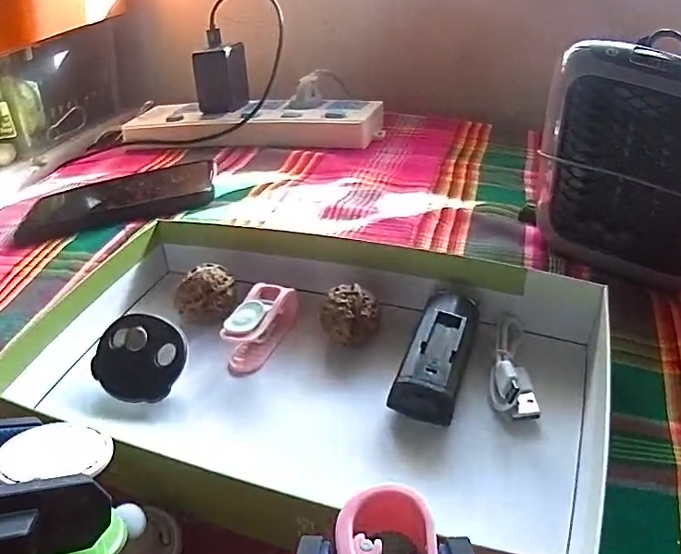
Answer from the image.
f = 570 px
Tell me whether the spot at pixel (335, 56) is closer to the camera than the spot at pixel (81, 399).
nope
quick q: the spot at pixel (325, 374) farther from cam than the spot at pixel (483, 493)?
yep
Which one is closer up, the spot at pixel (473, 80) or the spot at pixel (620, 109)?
the spot at pixel (620, 109)
